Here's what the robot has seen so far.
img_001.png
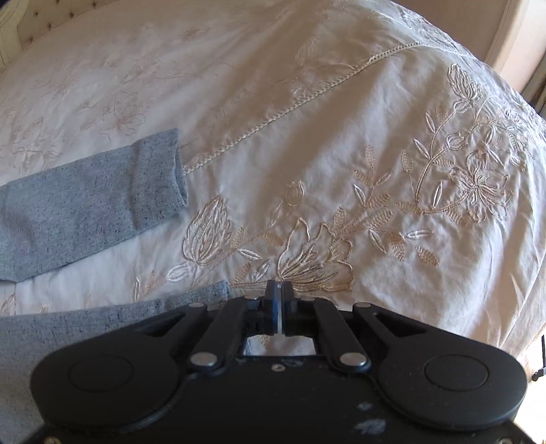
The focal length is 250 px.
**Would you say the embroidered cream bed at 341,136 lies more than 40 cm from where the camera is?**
no

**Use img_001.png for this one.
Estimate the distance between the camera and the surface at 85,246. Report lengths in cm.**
I'd say 17.8 cm.

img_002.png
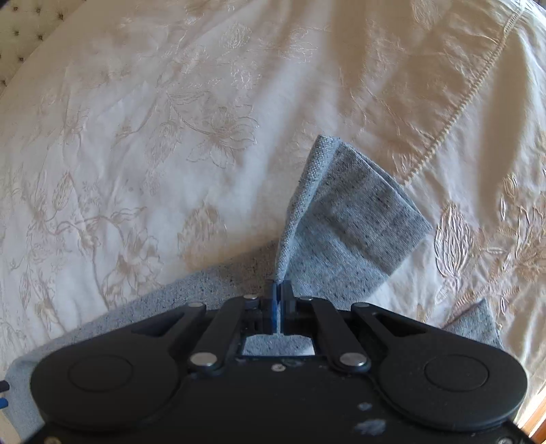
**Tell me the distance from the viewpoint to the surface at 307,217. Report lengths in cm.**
Approximately 14.8 cm.

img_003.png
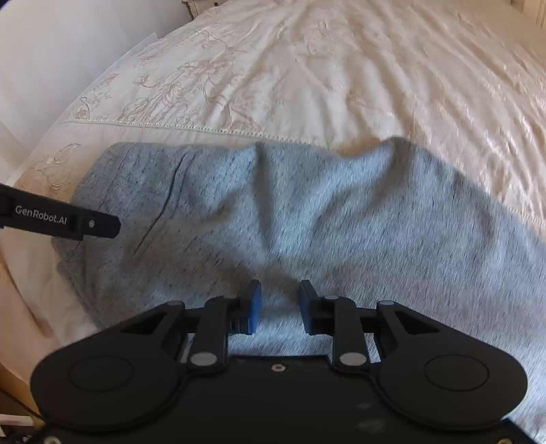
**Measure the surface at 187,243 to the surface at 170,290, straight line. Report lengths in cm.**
Looks like 3.6 cm.

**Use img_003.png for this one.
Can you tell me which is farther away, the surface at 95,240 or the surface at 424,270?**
The surface at 95,240 is the more distant one.

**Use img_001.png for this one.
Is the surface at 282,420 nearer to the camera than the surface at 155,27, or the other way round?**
I'd say the surface at 282,420.

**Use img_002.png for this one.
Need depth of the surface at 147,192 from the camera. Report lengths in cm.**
23.4 cm from the camera.

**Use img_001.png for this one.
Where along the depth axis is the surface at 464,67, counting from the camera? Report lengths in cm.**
17.2 cm or so.

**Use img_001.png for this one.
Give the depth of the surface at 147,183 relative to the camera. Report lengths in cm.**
The camera is 20.8 cm from the surface at 147,183.

